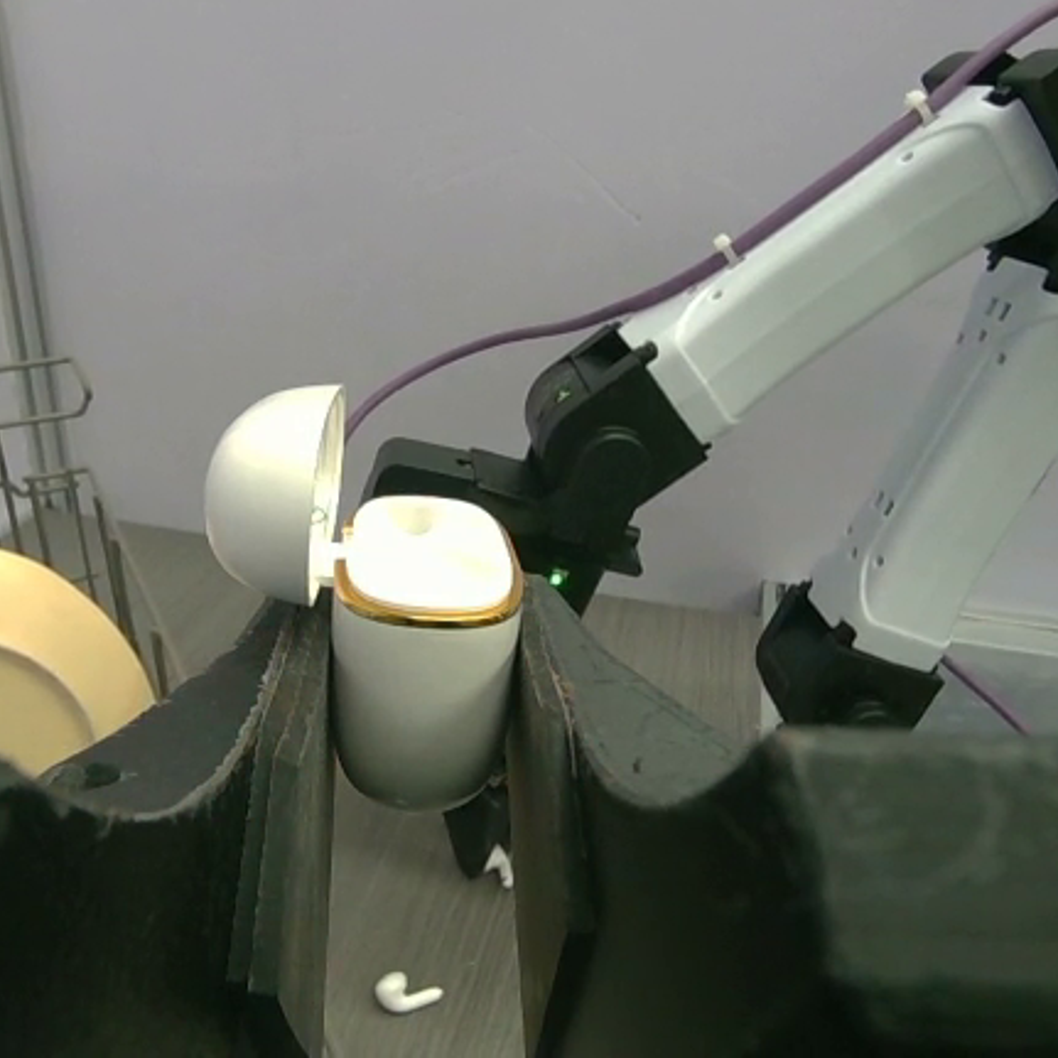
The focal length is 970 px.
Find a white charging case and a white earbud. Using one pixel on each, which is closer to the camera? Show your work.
White charging case: at (423, 573), depth ≈ 11.1 cm
White earbud: at (396, 997), depth ≈ 45.5 cm
Depths: 11.1 < 45.5
Closer: white charging case
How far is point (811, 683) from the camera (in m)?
0.479
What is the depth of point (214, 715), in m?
0.089
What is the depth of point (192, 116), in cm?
82.4
